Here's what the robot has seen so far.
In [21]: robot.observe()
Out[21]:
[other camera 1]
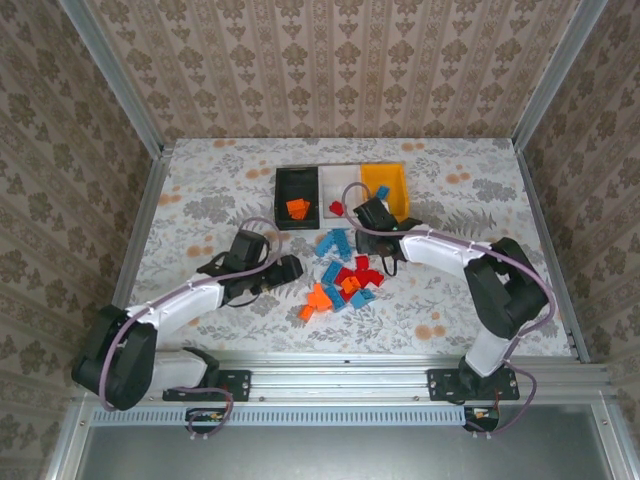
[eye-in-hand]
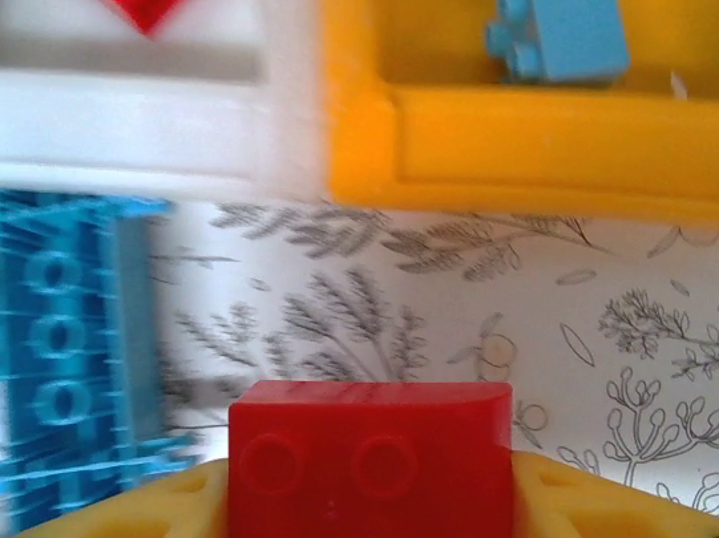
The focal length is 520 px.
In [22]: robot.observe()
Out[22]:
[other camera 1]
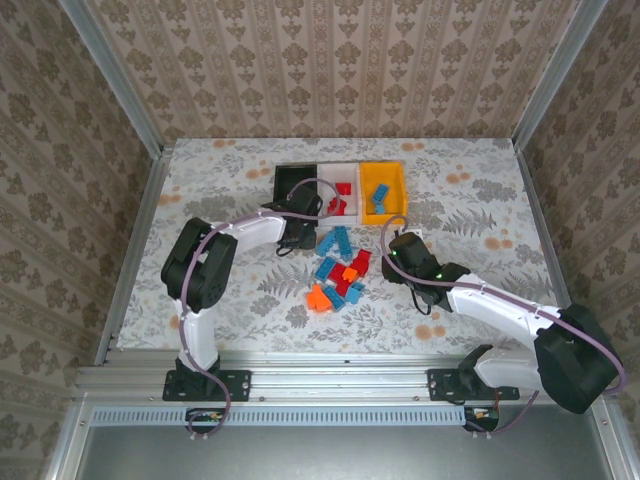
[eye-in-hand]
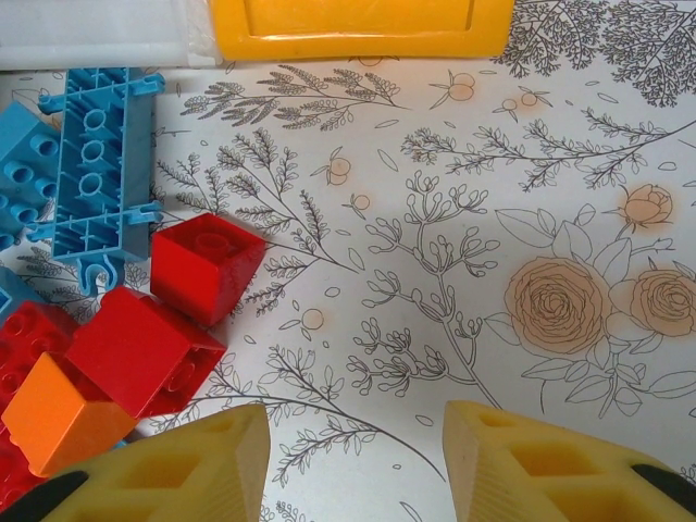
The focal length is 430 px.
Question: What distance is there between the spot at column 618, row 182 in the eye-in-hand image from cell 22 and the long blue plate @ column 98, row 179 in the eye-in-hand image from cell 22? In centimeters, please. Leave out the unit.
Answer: 22.1

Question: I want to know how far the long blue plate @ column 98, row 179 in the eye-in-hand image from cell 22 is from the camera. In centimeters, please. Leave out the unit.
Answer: 18.2

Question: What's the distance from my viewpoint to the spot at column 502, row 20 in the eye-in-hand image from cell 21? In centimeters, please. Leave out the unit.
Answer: 13.2

